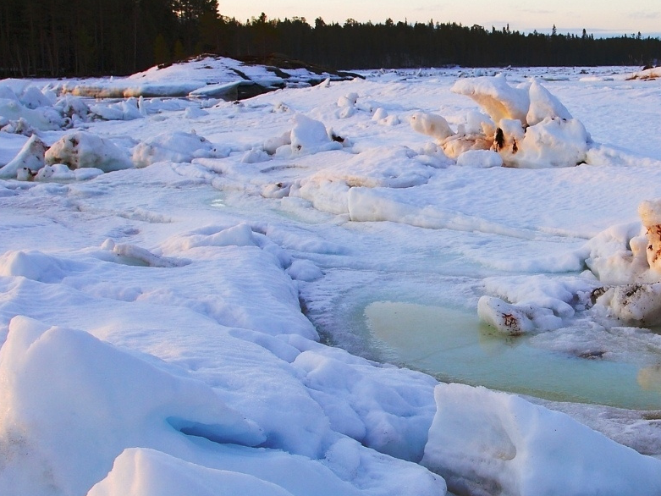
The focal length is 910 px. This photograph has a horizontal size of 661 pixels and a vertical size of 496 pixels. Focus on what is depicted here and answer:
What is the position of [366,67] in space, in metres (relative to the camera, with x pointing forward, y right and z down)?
(73.35, 3.11, -14.15)

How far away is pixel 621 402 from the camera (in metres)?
4.83

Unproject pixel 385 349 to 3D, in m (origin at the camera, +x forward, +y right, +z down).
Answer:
(6.13, 0.38, 0.69)

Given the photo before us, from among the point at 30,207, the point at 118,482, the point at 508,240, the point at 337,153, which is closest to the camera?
the point at 118,482

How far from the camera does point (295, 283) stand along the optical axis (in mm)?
7934

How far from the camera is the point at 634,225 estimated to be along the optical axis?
758cm

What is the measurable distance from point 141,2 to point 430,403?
192 feet

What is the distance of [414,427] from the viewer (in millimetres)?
4413

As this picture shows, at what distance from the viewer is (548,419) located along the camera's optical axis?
3521mm

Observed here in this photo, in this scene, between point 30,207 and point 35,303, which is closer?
point 35,303

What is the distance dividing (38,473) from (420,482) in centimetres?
140

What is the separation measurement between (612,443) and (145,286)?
172 inches

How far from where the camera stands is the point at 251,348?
5234 millimetres

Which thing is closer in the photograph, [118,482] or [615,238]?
[118,482]

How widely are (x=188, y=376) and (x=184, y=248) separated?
462 centimetres

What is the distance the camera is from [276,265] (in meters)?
8.24

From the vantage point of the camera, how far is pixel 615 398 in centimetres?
491

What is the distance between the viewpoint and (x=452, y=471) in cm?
389

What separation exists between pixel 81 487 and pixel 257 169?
456 inches

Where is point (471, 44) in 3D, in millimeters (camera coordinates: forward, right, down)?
(78656, 12300, -17511)

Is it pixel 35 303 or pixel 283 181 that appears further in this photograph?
pixel 283 181

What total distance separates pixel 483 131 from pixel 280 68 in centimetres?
2462

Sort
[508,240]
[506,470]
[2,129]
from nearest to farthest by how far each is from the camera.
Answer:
[506,470], [508,240], [2,129]
